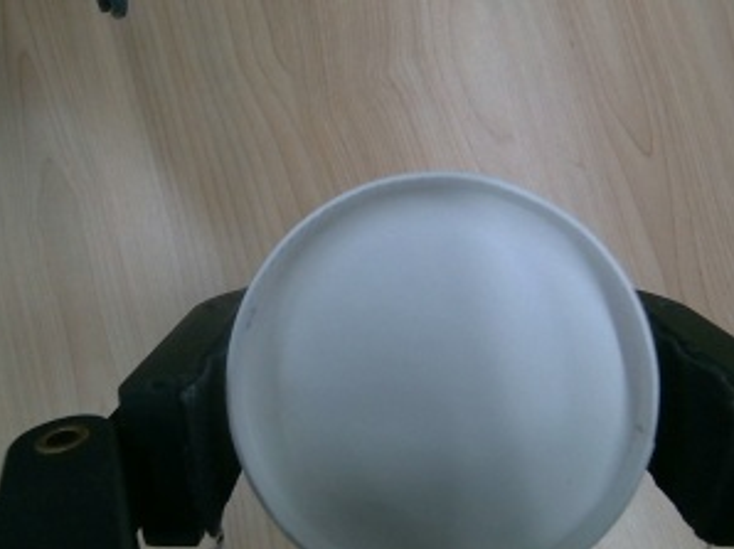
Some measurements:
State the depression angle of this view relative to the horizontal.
81 deg.
